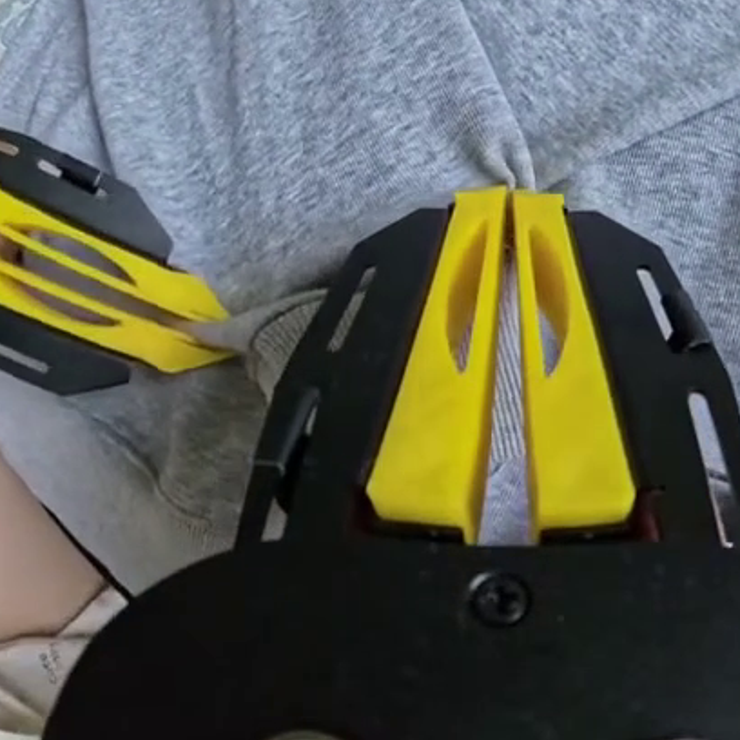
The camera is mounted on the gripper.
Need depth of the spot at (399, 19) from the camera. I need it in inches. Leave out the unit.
6.8
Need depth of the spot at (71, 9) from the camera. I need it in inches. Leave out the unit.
11.1
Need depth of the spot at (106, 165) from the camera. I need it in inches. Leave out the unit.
9.2
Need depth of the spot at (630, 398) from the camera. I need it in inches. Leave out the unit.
2.7
